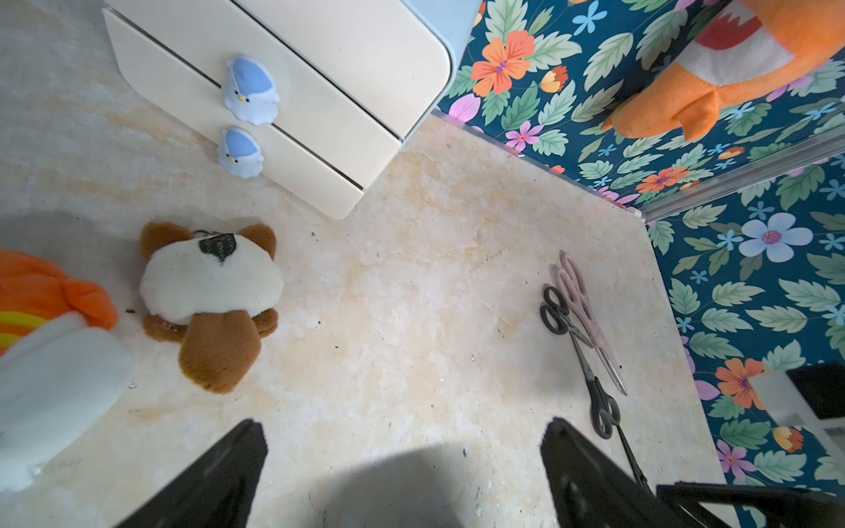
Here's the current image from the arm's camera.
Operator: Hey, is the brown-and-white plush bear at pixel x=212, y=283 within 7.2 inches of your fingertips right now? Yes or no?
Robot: yes
